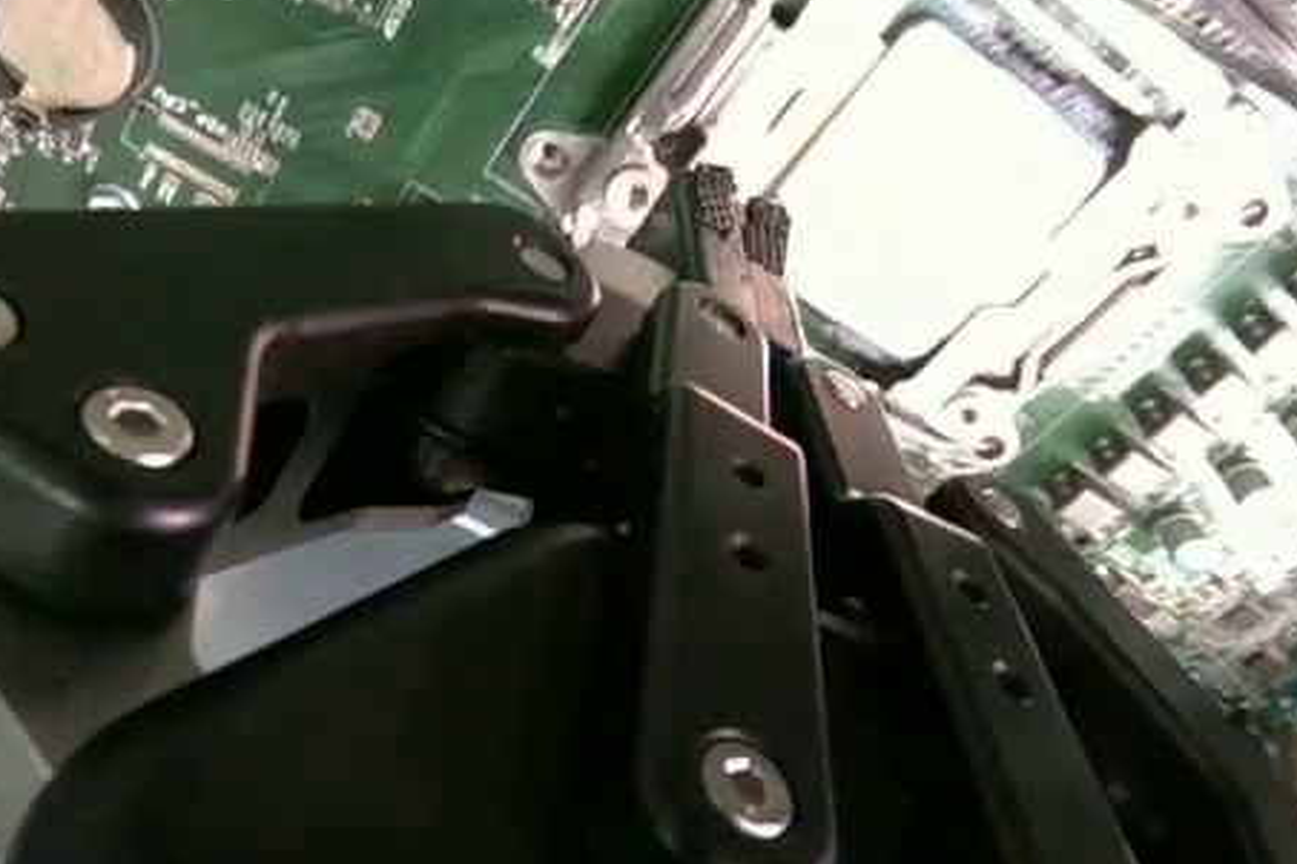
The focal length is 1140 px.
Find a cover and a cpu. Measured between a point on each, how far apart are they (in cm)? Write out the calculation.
Cover: pixel (718, 90), depth ≈ 15.8 cm
Cpu: pixel (971, 176), depth ≈ 16.5 cm
Difference in the image plane ≈ 3.9 cm
Depth difference = 16.5 − 15.8 = 0.7 cm
Total distance = √(difference in the image plane² + depth difference²) = √(3.9² + 0.7²) = 4.0 cm
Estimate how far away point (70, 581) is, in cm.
7.3
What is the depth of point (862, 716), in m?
0.09
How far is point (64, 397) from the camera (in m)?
0.07
